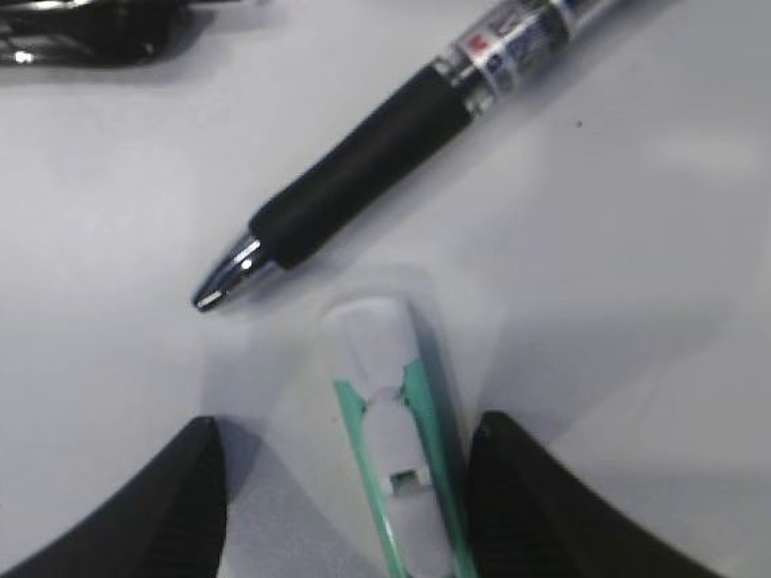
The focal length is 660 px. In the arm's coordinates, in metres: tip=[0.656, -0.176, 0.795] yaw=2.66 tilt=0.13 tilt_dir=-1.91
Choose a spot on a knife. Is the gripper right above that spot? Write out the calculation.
Knife: pixel (396, 456)
Where the gripper would land: (343, 433)
Error right in the image ~ 0.009 m
Error up in the image ~ 0.002 m
Image right, in the arm's axes = (cos(yaw), sin(yaw)) = (cos(2.66), sin(2.66)) = (-0.886, 0.463)
Image up, in the arm's axes = (-sin(yaw), cos(yaw)) = (-0.463, -0.886)
Move = error right * image right + error up * image up = 0.009 * (-0.886, 0.463) + 0.002 * (-0.463, -0.886) = (-0.009, 0.002) m
Target = tip + move = (0.656, -0.176) + (-0.009, 0.002) = (0.647, -0.174) m
Distance to move = sqrt((-0.009)**2 + 0.002**2) = 0.009 m
Lined up (within 0.02 m)? 0.009 < 0.02, so yes
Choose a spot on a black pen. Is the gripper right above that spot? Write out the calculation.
Black pen: pixel (374, 149)
Where the gripper would land: (343, 433)
Error right in the image ~ 0.004 m
Error up in the image ~ 0.052 m
Image right, in the arm's axes = (cos(yaw), sin(yaw)) = (cos(2.66), sin(2.66)) = (-0.886, 0.463)
Image up, in the arm's axes = (-sin(yaw), cos(yaw)) = (-0.463, -0.886)
Move = error right * image right + error up * image up = 0.004 * (-0.886, 0.463) + 0.052 * (-0.463, -0.886) = (-0.028, -0.044) m
Target = tip + move = (0.656, -0.176) + (-0.028, -0.044) = (0.628, -0.220) m
Distance to move = sqrt((-0.028)**2 + (-0.044)**2) = 0.052 m
Lined up (within 0.02 m)? 0.052 >= 0.02, so no
